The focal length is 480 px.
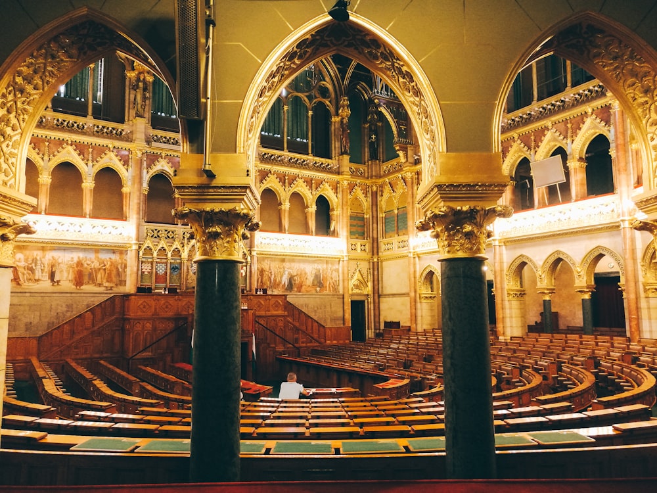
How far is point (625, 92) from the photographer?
510cm

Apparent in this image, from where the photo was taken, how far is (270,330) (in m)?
15.7

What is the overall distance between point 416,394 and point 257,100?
5085 millimetres

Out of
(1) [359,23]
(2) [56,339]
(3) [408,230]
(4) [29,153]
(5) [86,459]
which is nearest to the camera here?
(5) [86,459]

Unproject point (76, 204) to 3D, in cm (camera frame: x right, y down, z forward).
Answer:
(-899, -149, 1706)

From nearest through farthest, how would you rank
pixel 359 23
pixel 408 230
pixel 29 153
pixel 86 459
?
pixel 86 459 < pixel 359 23 < pixel 29 153 < pixel 408 230

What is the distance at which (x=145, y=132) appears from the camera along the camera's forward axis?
17.3 metres

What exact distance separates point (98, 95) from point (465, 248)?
16.8 metres

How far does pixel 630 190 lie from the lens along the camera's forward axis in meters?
13.4

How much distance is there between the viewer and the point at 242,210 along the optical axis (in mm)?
4371

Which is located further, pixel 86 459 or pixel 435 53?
pixel 435 53

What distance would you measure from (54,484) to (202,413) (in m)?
1.22

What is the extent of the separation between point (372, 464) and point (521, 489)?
129 cm

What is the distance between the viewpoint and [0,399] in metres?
4.08

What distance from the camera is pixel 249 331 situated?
46.5 feet

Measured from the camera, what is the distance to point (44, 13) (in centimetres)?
430

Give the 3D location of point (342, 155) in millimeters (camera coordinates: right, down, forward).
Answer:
(623, -4016, 21109)

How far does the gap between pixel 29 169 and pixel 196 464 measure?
15.7 meters

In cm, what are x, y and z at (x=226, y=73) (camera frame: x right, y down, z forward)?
(-97, -164, 455)

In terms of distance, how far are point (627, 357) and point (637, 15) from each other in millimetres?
7638

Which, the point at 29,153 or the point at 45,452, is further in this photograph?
the point at 29,153

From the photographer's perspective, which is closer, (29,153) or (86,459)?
(86,459)

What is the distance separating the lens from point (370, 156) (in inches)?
861
